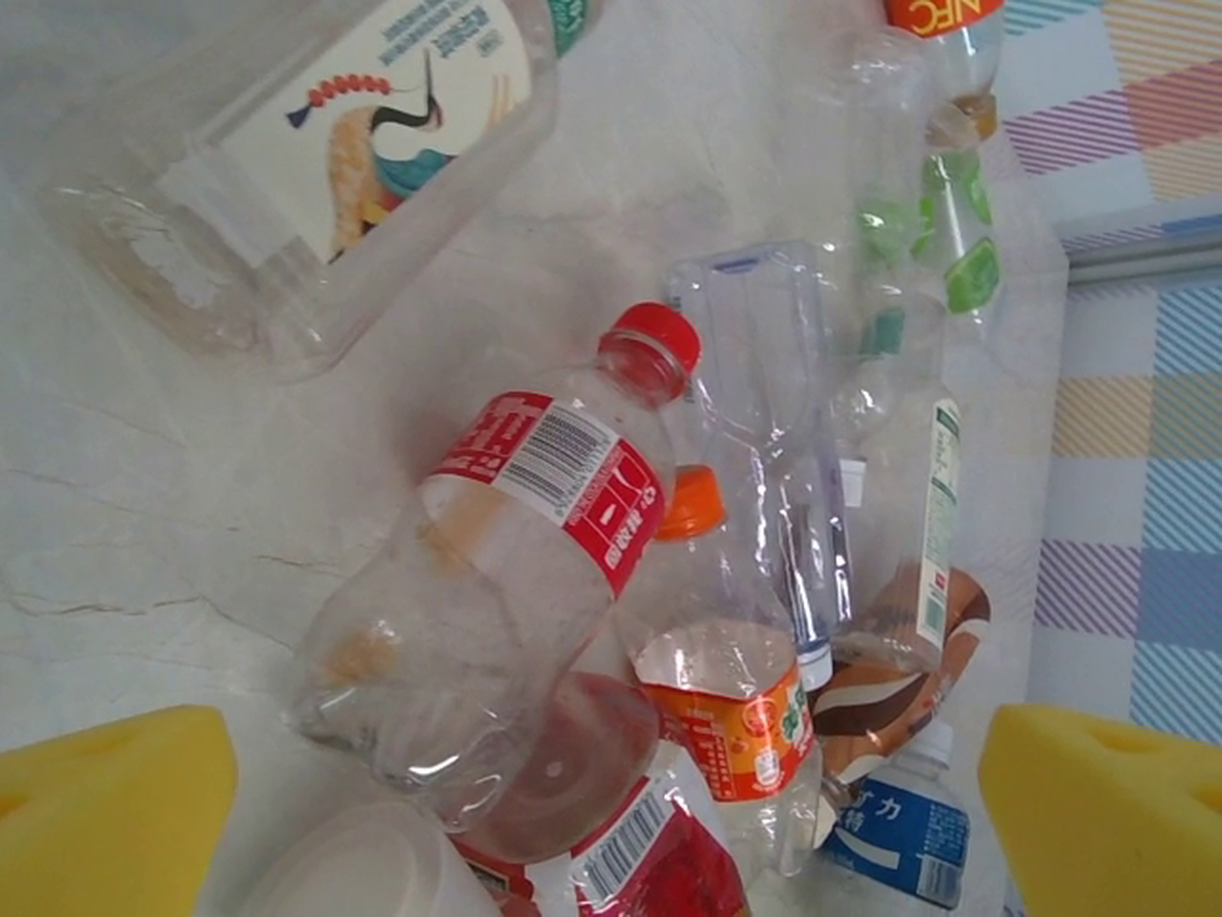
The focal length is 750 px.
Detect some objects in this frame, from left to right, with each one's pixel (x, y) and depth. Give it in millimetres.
1. clear plastic bottle: [270, 188], 127 mm
2. white plastic cup: [379, 858], 176 mm
3. clear plastic bottle: [440, 661], 162 mm
4. red labeled plastic bottle: [610, 812], 190 mm
5. clear plastic bottle: [711, 640], 258 mm
6. clear plastic bottle: [762, 384], 270 mm
7. clear plastic bottle: [896, 417], 350 mm
8. clear plastic bottle: [900, 851], 363 mm
9. clear plastic bottle: [959, 245], 399 mm
10. clear plastic bottle: [965, 42], 425 mm

